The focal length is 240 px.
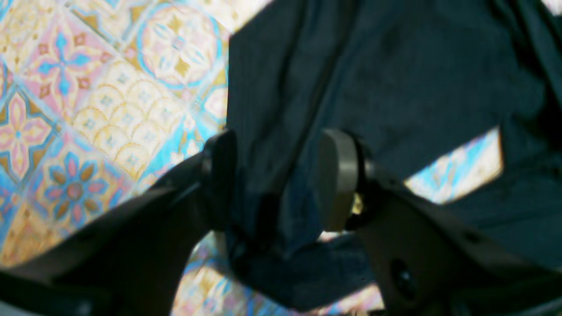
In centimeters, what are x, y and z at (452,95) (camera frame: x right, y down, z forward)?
(16.5, -6.4, 23.4)

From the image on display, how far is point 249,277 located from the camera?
0.759 feet

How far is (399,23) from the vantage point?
0.235 metres

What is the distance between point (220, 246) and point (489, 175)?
27.5cm

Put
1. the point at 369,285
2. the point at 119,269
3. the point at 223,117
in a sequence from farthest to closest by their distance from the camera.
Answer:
the point at 223,117, the point at 369,285, the point at 119,269

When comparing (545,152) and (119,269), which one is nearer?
(119,269)

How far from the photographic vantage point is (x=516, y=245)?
0.647 ft

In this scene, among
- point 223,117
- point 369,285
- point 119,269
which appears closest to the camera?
point 119,269

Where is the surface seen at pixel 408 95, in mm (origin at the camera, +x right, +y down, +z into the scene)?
(121, -64, 236)

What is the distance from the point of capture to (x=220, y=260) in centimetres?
23.4

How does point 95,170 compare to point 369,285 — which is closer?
point 369,285

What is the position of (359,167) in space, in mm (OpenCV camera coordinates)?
(28, 3, 90)

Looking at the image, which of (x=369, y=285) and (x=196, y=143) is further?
(x=196, y=143)

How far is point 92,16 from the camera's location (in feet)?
0.795

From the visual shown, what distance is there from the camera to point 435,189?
235 mm

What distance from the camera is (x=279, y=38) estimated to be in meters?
0.238

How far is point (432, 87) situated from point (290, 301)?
24.4 centimetres

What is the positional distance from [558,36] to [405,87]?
0.161 meters

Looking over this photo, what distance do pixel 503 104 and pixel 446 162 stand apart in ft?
0.262

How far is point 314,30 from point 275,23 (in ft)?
0.129

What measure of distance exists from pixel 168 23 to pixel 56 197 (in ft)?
0.698

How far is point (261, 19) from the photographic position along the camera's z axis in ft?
0.783

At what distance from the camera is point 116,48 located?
242mm
